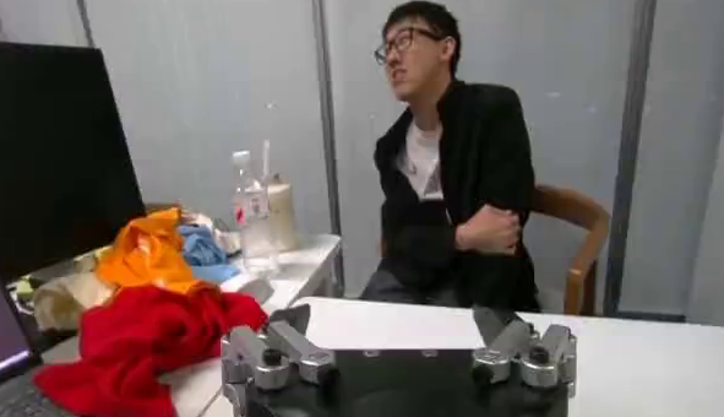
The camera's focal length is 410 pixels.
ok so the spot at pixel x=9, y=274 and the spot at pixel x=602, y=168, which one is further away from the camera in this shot the spot at pixel x=602, y=168
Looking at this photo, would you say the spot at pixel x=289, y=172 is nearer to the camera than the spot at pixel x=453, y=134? no
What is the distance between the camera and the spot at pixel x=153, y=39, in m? 2.00 meters
